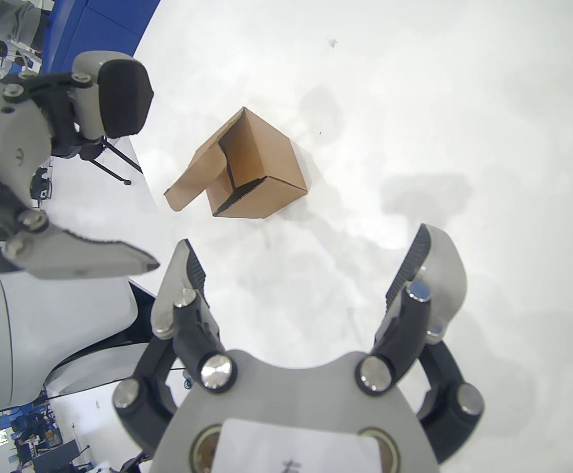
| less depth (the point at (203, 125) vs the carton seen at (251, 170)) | carton seen at (251, 170) |
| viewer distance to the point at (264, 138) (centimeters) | 20.8 |
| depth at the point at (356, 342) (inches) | 9.2 |
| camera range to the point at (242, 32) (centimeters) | 30.7 |
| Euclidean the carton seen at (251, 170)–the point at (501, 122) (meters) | 0.213 |
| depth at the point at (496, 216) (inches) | 6.5 |
